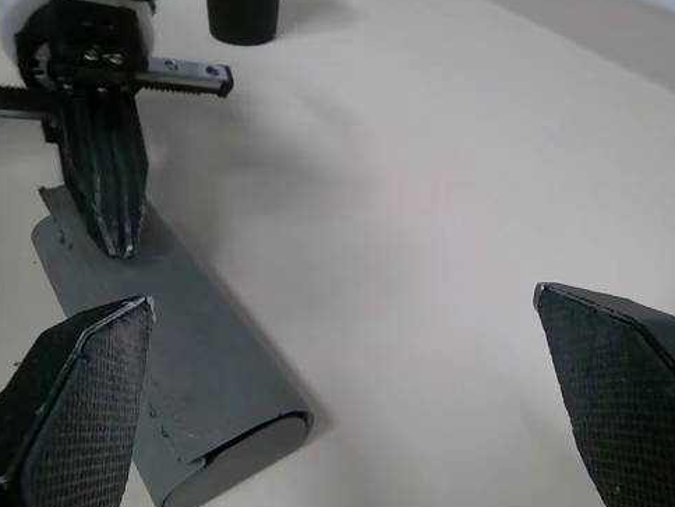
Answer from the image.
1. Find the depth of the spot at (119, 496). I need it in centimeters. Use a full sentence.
Seen from the camera, the spot at (119, 496) lies at a depth of 7.7cm.
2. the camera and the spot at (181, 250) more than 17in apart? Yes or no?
No
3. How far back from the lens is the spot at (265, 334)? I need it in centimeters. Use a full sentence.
The spot at (265, 334) appears at a camera distance of 24.8cm.
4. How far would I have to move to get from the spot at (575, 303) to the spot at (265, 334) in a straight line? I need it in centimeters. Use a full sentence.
The spot at (575, 303) and the spot at (265, 334) sit about 17.3cm from each other.
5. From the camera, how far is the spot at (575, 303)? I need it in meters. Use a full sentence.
The spot at (575, 303) is at a depth of 0.093m.
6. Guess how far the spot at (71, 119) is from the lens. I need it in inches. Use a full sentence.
Measured from the camera, the spot at (71, 119) is 8.8in away.
